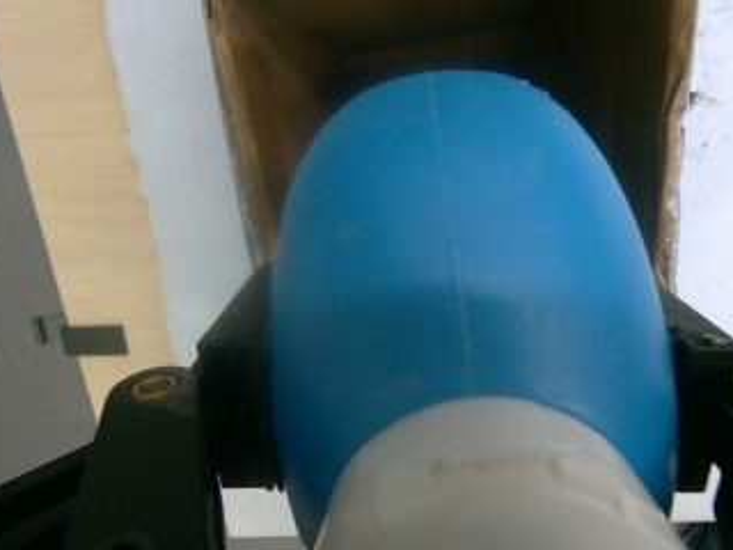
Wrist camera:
How far is it from the point at (58, 21) over to the blue bottle near (459, 264)?
32.5 centimeters
Please determine how far apart the point at (37, 58) and the point at (3, 205) are.
92.6 centimeters
Q: distance between the point at (324, 425) and the point at (269, 101)?
9.2 centimeters
